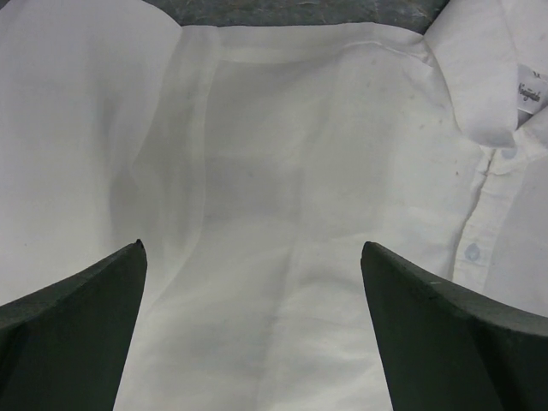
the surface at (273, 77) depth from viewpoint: 20.0 centimeters.
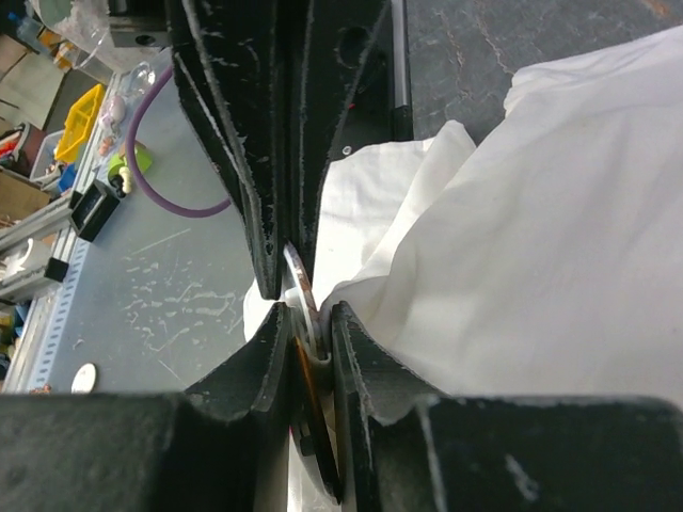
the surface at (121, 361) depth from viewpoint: 45.4 centimeters.
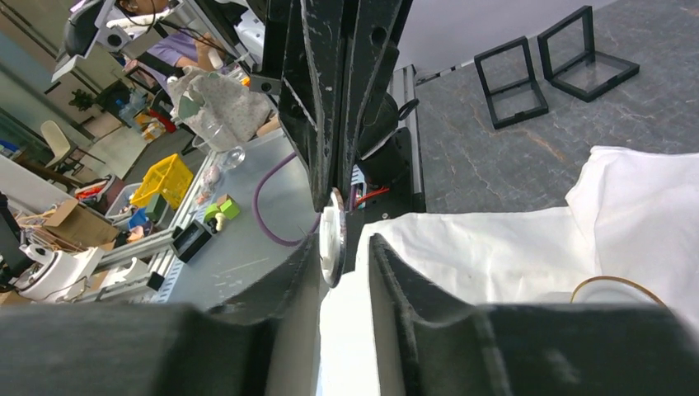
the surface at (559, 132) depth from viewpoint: 43.3 centimeters.
